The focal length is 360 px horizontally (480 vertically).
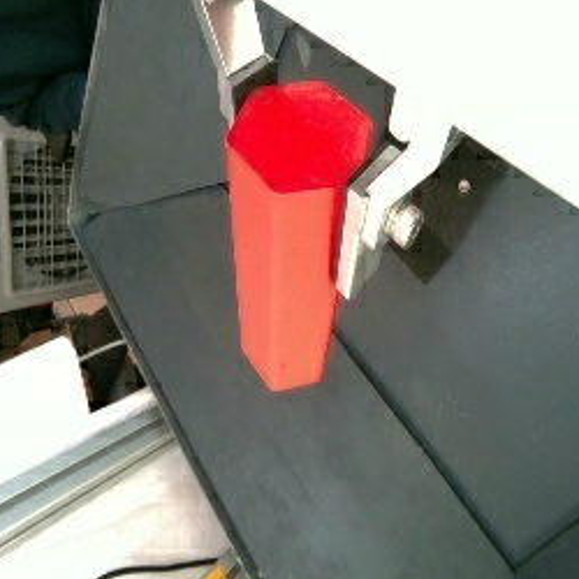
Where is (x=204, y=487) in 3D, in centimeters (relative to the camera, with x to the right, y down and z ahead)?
(-9.9, 17.4, 41.9)

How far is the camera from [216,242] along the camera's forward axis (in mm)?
517

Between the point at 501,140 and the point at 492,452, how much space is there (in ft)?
1.248

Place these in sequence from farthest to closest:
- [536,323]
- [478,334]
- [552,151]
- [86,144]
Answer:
[86,144]
[478,334]
[536,323]
[552,151]

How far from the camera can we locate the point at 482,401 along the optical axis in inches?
14.67

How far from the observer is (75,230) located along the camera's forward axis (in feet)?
1.794

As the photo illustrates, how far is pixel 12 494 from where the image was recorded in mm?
363

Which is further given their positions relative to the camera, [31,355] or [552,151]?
[31,355]

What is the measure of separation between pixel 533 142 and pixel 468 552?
1.329 ft

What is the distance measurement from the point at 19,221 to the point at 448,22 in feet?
4.703

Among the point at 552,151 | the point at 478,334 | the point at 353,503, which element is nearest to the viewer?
the point at 552,151

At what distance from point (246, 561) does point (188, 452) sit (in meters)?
0.114

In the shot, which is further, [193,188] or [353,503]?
[193,188]

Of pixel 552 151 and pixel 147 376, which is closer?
pixel 552 151

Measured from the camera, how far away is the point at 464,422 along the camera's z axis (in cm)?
38.6

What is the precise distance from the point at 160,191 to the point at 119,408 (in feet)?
0.793

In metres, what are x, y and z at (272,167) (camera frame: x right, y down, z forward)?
(-0.005, -0.028, 0.110)

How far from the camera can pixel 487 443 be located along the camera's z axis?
375 mm

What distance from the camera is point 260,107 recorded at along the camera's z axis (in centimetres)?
12.5

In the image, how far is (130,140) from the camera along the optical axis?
509 mm

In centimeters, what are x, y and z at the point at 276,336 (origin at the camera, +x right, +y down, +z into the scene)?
(-0.5, 1.5, 15.1)

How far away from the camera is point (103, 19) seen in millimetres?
449

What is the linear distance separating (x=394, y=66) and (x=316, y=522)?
386mm
